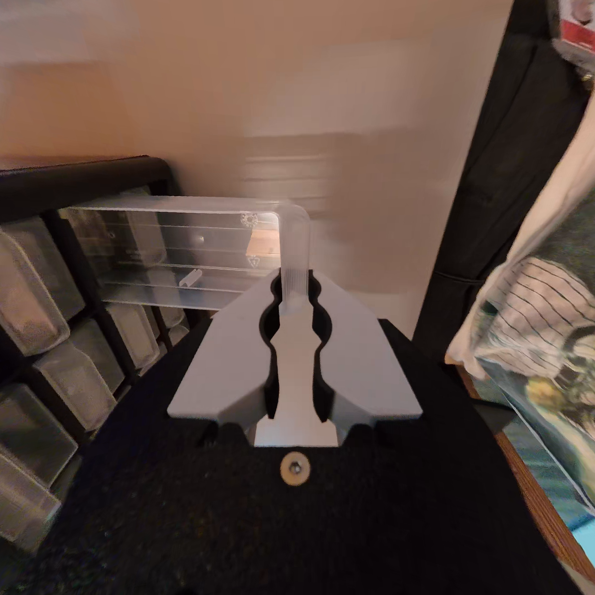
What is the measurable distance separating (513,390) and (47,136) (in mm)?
523

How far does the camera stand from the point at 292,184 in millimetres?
208

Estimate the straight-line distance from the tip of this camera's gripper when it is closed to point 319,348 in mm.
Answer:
163

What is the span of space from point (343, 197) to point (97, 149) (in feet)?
0.665

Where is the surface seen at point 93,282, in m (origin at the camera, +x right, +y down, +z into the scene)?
(-0.116, -0.009, 0.142)

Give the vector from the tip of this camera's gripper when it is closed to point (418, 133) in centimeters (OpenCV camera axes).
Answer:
(9.0, -10.8, 3.3)

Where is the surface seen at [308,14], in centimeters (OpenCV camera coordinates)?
(0.7, -17.7, 15.6)

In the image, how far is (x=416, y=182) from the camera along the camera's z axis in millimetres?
204

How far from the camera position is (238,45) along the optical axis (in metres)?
0.165

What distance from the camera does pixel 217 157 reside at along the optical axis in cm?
20.0

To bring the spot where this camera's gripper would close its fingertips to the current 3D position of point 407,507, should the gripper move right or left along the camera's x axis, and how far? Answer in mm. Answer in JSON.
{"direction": "right", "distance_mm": 20}

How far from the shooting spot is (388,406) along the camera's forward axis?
6.6 cm

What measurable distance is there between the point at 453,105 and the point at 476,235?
0.142 m

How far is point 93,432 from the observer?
0.144 meters

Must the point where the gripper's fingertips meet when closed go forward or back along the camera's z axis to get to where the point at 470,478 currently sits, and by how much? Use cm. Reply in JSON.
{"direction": "back", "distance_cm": 10.1}

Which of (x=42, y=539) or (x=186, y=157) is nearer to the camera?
(x=42, y=539)

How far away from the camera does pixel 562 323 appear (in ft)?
0.748

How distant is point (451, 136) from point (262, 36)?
148 millimetres

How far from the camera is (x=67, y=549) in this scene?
42mm

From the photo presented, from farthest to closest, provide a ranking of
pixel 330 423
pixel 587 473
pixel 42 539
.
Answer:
pixel 330 423 > pixel 587 473 > pixel 42 539

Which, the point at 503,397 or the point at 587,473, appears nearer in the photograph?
the point at 587,473

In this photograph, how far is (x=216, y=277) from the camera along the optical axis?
17.0 cm

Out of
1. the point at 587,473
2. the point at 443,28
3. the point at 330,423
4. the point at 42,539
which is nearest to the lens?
the point at 42,539

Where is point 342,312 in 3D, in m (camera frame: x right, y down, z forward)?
(0.018, 0.006, 0.100)

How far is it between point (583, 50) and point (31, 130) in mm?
507

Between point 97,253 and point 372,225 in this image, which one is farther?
point 372,225

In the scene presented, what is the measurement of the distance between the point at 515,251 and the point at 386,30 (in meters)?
0.242
